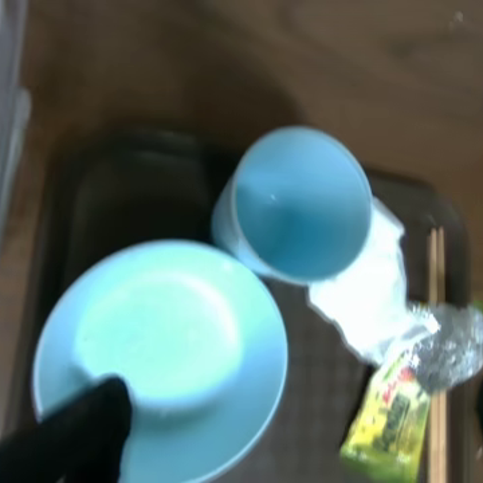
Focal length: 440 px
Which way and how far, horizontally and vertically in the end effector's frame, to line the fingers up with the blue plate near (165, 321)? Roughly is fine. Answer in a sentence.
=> Move 82 mm left and 82 mm down.
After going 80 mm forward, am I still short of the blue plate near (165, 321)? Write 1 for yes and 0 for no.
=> 1
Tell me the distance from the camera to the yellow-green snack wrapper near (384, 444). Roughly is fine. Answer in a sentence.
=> I'd estimate 302 mm.
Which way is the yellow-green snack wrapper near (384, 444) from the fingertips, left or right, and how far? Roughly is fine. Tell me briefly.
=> 56 mm right, roughly.
